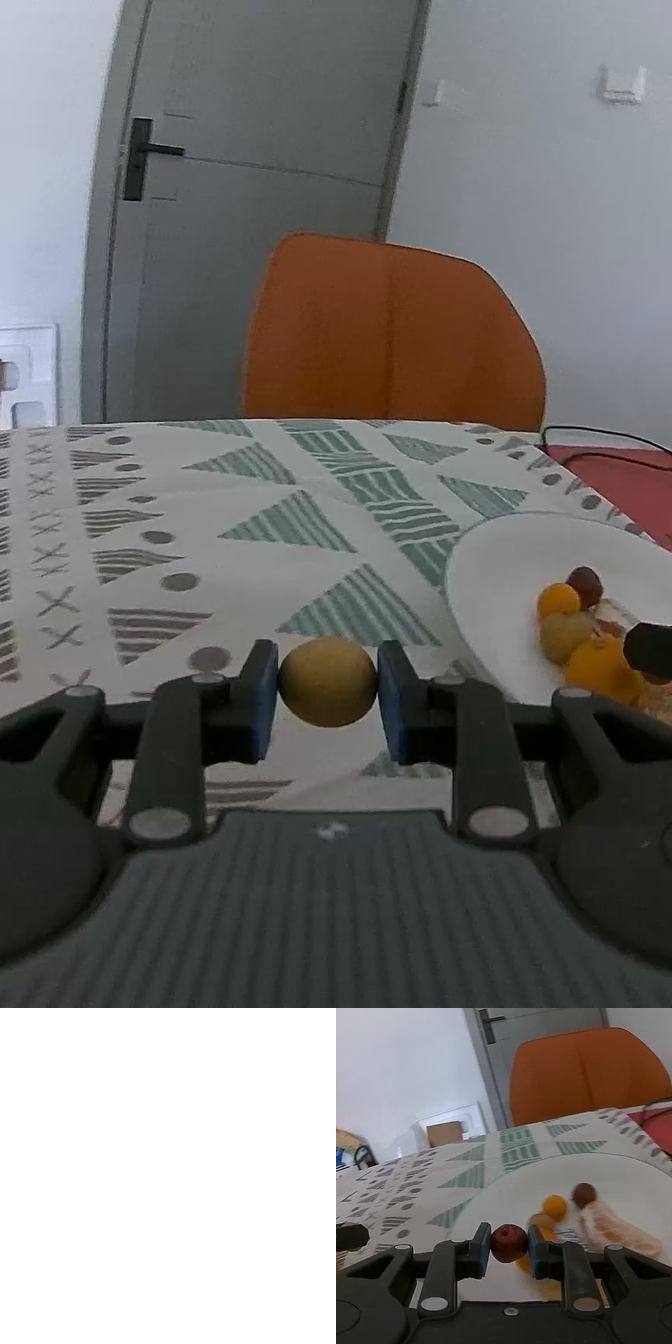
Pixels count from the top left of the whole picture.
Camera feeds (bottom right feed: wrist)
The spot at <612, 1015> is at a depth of 127.2 cm.
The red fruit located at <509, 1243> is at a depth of 11.7 cm.
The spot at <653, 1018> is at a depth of 86.7 cm.
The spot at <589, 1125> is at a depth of 42.4 cm.
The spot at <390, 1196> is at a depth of 39.5 cm.
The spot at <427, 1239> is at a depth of 28.0 cm.
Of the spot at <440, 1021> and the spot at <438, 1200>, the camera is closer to the spot at <438, 1200>.
